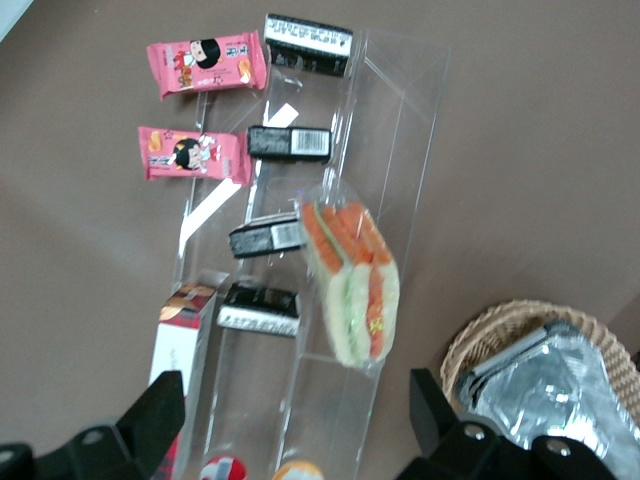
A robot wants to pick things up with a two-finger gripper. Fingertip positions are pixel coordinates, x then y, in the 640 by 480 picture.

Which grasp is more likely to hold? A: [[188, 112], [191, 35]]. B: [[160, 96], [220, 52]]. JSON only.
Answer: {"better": "A", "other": "finger_hits_object"}

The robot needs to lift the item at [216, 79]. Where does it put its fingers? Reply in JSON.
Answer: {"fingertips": [[204, 110], [213, 34]]}

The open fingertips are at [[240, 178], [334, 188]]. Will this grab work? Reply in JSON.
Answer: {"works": false, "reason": "misses"}

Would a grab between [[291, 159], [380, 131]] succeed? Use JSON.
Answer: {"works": false, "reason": "finger_hits_object"}

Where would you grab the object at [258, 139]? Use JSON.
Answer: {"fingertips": [[290, 174], [292, 119]]}

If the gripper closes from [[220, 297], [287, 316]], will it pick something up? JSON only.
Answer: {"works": false, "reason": "finger_hits_object"}

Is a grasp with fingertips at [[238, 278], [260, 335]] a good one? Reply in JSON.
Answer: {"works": true}

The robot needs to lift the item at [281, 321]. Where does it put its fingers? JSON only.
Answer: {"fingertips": [[237, 332], [272, 282]]}

